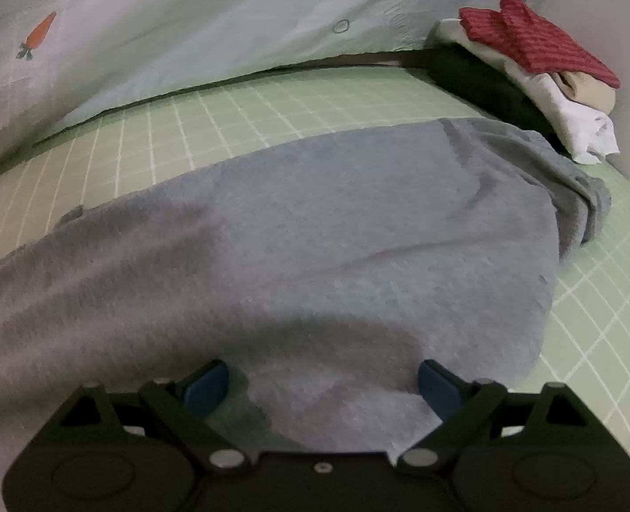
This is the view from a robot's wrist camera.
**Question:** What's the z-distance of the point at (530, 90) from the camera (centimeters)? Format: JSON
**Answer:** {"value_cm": 35.9}

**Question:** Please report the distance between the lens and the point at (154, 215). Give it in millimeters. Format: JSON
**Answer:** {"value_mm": 183}

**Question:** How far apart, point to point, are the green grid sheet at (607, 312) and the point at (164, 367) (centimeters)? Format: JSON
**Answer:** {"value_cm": 32.2}

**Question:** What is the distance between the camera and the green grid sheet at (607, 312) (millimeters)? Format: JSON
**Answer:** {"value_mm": 194}

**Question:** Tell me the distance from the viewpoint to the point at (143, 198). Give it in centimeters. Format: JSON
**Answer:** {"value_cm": 18.6}

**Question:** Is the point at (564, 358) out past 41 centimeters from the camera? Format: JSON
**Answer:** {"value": false}

